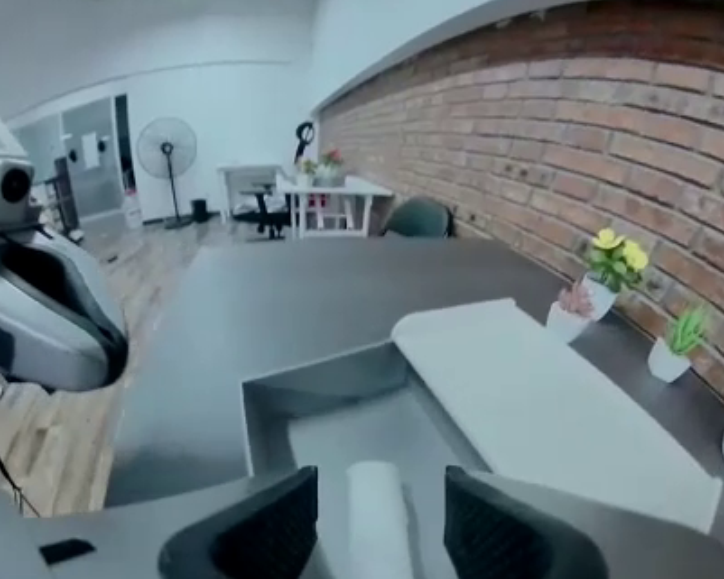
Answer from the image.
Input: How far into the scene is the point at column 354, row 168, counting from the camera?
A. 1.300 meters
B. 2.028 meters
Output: B
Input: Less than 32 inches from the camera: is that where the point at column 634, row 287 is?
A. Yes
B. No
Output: A
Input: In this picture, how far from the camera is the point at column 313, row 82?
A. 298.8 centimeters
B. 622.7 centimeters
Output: A
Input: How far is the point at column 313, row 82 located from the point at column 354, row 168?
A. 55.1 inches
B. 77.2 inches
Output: B
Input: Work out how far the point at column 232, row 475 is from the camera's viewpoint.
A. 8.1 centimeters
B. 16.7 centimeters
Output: B
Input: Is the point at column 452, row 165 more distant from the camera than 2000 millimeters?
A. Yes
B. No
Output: B
